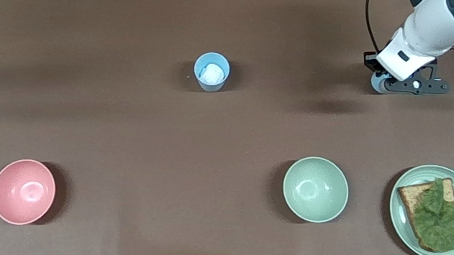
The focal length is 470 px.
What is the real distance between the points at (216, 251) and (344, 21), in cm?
63.4
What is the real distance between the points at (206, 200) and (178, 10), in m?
0.47
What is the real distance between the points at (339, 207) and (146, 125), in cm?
45.5
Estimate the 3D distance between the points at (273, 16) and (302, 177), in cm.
40.0
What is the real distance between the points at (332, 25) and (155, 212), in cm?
62.1
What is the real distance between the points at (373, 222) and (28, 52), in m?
0.89
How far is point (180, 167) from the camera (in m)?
1.05
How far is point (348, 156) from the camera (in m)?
1.05
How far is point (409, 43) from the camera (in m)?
0.81
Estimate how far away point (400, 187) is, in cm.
101.0
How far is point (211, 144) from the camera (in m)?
1.06
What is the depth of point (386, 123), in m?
1.08
